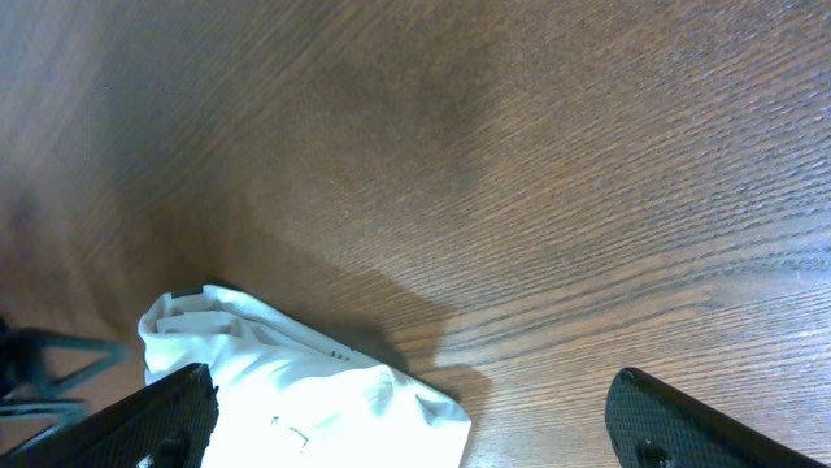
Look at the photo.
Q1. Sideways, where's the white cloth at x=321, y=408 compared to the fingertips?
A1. left 0.047 m

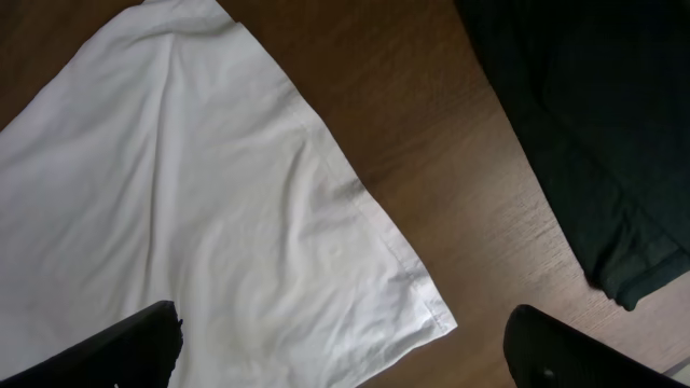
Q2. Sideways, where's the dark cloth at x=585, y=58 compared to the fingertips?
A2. right 0.225 m

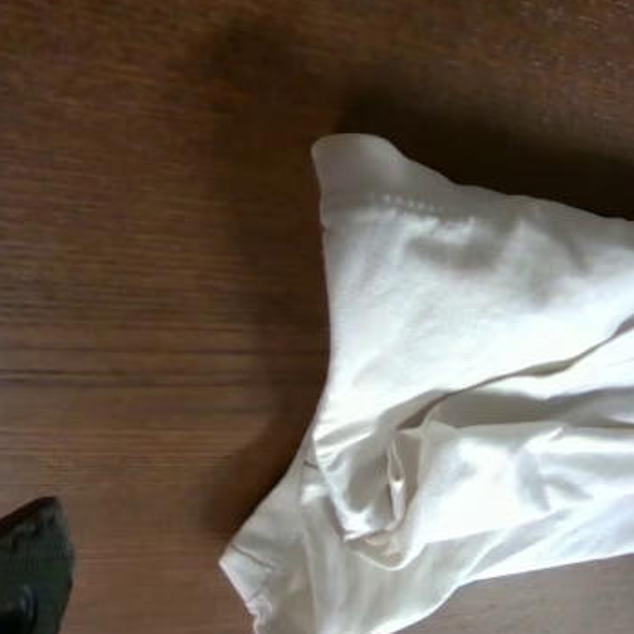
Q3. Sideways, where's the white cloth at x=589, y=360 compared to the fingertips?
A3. right 0.071 m

